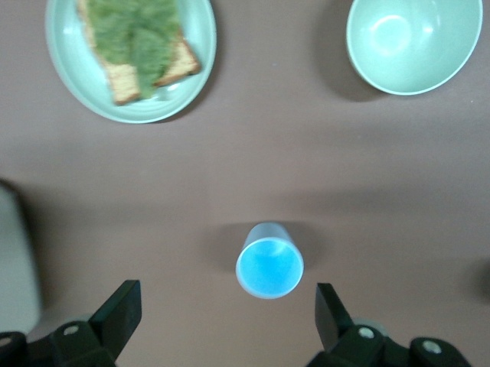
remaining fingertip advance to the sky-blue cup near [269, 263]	251 mm
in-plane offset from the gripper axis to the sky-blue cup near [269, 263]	right 42 mm, down 69 mm
